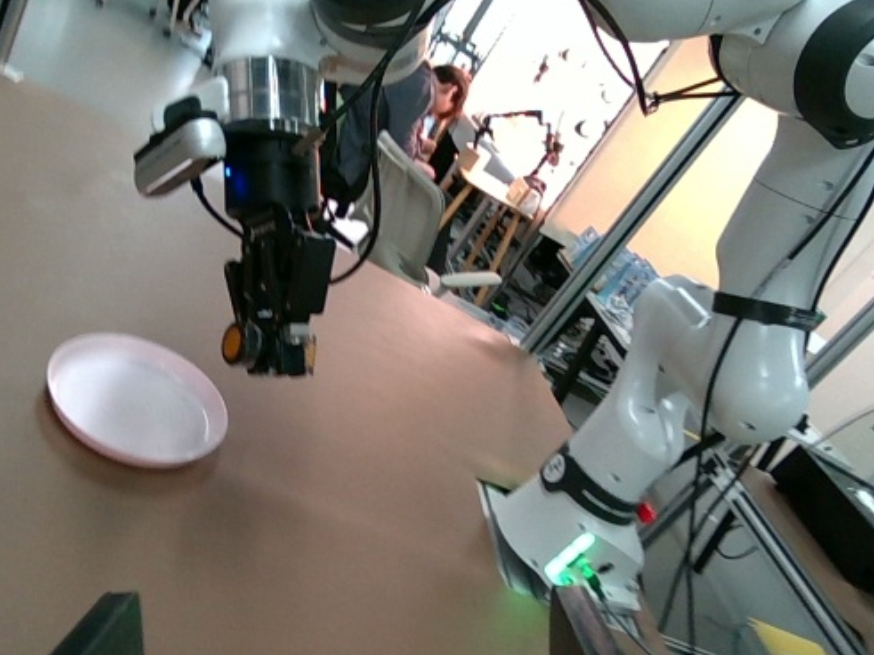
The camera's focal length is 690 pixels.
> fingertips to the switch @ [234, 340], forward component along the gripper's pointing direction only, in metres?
About 0.411m.
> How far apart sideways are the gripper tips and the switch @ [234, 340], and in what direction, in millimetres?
Estimate: 123mm to the left.
